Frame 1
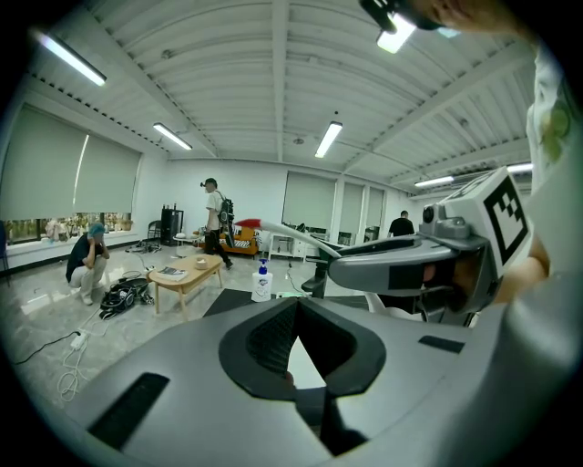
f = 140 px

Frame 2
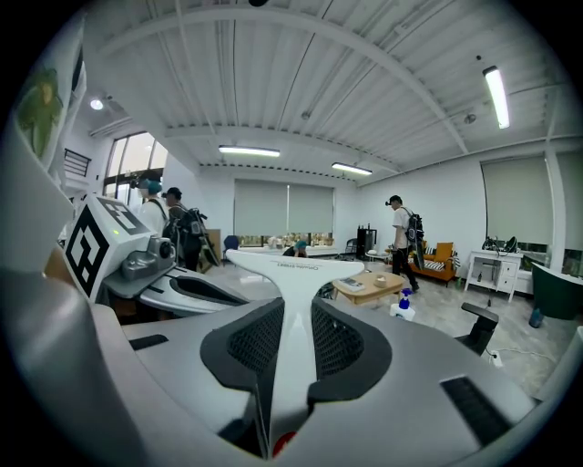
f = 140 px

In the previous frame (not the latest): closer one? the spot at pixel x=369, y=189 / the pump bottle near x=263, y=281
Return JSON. {"estimate": "pump bottle near x=263, y=281"}
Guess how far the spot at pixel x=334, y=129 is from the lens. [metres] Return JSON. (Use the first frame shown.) {"estimate_m": 1.76}
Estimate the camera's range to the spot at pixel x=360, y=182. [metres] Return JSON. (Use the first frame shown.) {"estimate_m": 4.05}
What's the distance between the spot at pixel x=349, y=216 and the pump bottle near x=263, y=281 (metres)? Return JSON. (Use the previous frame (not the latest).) {"estimate_m": 4.23}
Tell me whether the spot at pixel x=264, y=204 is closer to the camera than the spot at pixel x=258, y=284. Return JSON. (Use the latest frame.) {"estimate": false}
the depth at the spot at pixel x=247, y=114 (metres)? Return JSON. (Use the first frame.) {"estimate_m": 1.91}
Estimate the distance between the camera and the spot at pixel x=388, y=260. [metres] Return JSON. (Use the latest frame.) {"estimate_m": 3.01}
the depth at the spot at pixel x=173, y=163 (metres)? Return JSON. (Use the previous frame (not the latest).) {"estimate_m": 3.34}
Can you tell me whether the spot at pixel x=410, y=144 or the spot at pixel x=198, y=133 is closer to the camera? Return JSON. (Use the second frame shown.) {"estimate": "spot at pixel x=198, y=133"}
